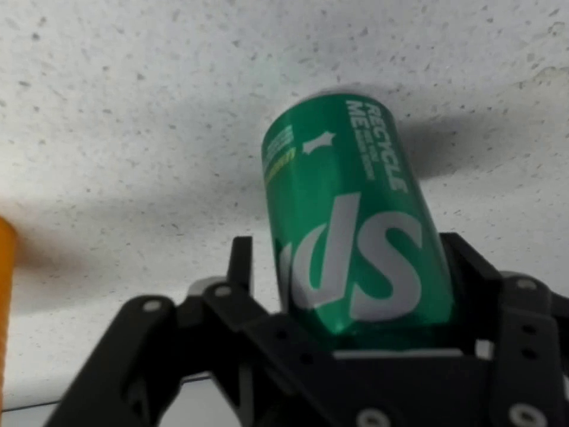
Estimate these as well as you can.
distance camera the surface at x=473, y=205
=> 9.9 inches.
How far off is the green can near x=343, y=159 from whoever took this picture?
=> 5.7 inches.
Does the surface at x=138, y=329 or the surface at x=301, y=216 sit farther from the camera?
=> The surface at x=301, y=216.
